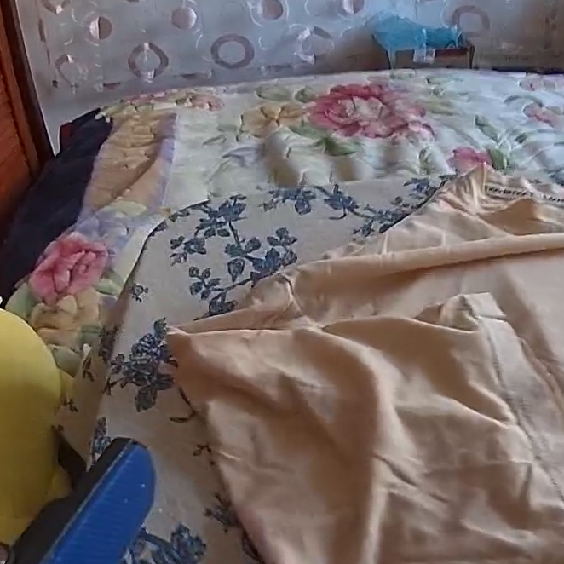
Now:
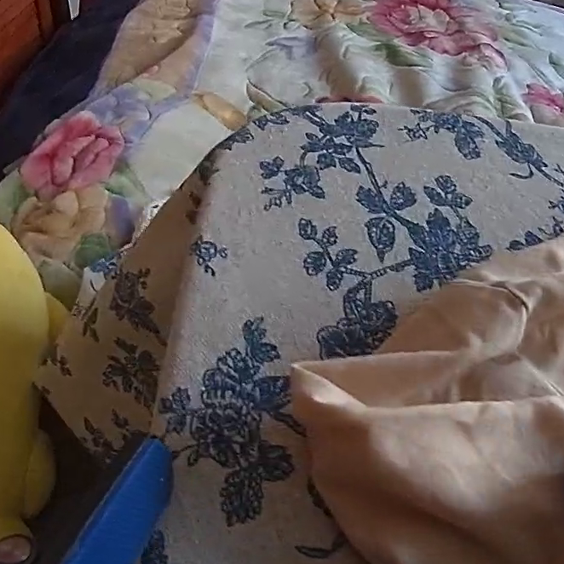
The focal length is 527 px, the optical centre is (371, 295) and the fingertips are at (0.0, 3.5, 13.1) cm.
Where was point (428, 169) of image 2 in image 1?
[273, 226]
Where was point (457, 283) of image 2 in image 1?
[262, 280]
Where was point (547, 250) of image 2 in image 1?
[324, 254]
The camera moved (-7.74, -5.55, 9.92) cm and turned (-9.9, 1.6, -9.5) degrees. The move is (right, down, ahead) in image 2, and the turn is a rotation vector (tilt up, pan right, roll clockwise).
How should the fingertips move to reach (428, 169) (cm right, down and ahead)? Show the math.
Same point in image 1: (273, 226)
Lens distortion: small
Without the rotation = (273, 226) rotated by (9.9, -1.6, 9.5) degrees = (274, 112)
Disparity in x = 274 − 428 = -154 px
Pixels from centre = 274 − 371 = -97 px
Depth = (focal length × move right − pixels from centre × move ahead) ÷ disparity = (527 × (-7.74) − (-97) × 9.92) ÷ (-154) = (-4078.98 − (-962.24)) ÷ (-154) = -3116.74 ÷ (-154) = 20.2 cm
Right of the camera ≈ 2.3 cm
Down from the camera ≈ -5.0 cm
From the fingertips = (right, down, depth) − fingertips = (2.3, -5.0, 20.2) − (0.0, 3.5, 13.1) = (2.3, -8.5, 7.1) cm
Would closing now pinch that exact spot? no
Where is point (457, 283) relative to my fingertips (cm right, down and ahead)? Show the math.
Same point in image 1: (262, 280)
Lens distortion: small
Without the rotation = (262, 280) rotated by (9.9, -1.6, 9.5) degrees = (256, 168)
Disparity in x = 256 − 457 = -201 px
Pixels from centre = 256 − 371 = -115 px
Depth = (focal length × move right − pixels from centre × move ahead) ÷ disparity = (527 × (-7.74) − (-115) × 9.92) ÷ (-201) = (-4078.98 − (-1140.8)) ÷ (-201) = -2938.18 ÷ (-201) = 14.6 cm
Right of the camera = (x − centre x) × depth ÷ focal length = (457 − 371) × 14.6 ÷ 527 = 2.4 cm
Down from the camera = (y − centre y) × depth ÷ focal length = (283 − 295) × 14.6 ÷ 527 = -0.3 cm
From the fingertips = (right, down, depth) − fingertips = (2.4, -0.3, 14.6) − (0.0, 3.5, 13.1) = (2.4, -3.8, 1.5) cm
Would closing now pinch that exact spot? no
